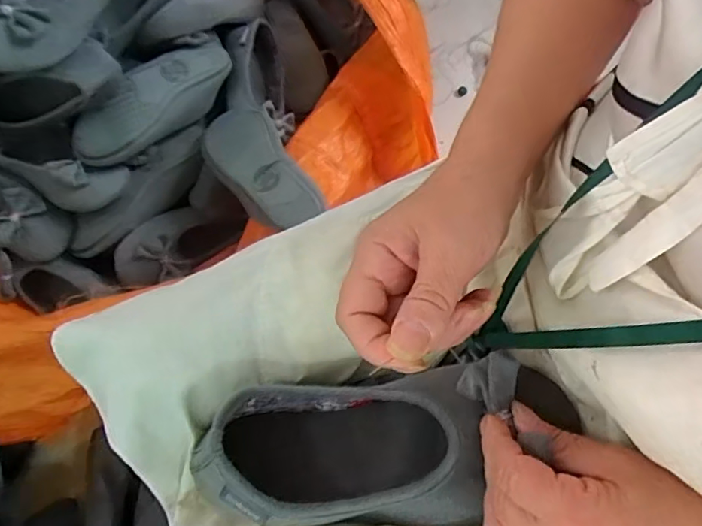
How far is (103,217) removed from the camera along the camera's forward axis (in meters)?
0.736

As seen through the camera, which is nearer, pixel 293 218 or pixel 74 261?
pixel 293 218

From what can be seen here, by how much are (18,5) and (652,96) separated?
0.658m

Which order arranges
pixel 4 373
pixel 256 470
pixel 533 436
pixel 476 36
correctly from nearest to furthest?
pixel 533 436 → pixel 256 470 → pixel 4 373 → pixel 476 36

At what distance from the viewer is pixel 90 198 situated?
2.275 ft

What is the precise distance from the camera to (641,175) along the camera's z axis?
0.206 metres

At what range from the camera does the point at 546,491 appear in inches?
9.88

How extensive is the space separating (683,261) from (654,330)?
1.24 inches

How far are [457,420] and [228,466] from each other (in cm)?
13.6

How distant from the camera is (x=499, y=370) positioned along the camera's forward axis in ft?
1.013

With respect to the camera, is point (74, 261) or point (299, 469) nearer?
point (299, 469)

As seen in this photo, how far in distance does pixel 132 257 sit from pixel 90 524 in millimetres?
328

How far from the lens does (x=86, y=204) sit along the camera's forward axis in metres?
0.697

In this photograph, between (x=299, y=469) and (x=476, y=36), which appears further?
(x=476, y=36)

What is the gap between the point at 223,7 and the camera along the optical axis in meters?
0.788

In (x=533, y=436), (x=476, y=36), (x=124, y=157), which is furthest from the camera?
(x=476, y=36)

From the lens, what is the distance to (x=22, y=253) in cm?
72.6

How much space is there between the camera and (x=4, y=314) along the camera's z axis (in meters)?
0.725

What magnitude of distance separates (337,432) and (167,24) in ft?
2.129

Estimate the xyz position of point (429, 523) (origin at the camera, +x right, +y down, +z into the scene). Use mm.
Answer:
(47, 158, 321)

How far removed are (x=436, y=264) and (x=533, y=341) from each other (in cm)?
8.6

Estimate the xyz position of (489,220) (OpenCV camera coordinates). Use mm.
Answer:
(67, -21, 255)

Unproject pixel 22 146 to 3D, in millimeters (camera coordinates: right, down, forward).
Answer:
(-445, -159, 727)
